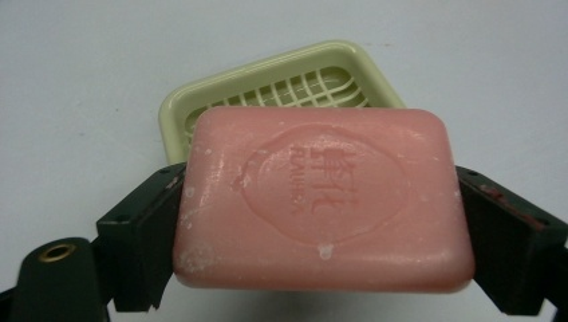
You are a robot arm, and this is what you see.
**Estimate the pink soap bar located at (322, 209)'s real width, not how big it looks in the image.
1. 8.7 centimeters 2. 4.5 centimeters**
2

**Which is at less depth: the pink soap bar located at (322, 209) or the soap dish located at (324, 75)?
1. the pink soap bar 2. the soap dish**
1

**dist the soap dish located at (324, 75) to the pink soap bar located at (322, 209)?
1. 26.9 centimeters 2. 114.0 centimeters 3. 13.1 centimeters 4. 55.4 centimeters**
3

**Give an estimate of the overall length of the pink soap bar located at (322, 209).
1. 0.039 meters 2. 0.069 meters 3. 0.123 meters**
2

